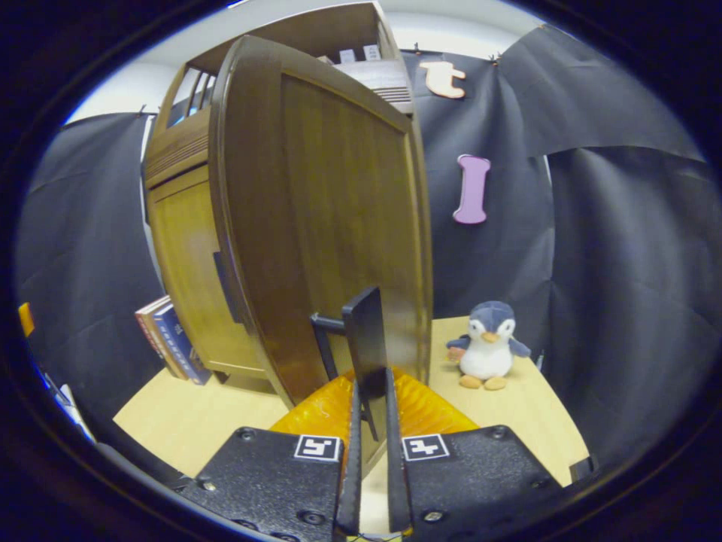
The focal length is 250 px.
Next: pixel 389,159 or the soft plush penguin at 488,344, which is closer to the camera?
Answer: pixel 389,159
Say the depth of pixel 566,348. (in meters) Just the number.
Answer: 0.608
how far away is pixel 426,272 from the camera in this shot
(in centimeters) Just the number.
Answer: 35.7
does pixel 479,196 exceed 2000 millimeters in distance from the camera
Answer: No.
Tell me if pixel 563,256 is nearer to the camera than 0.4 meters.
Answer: No.
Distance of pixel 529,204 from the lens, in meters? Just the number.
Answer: 0.728
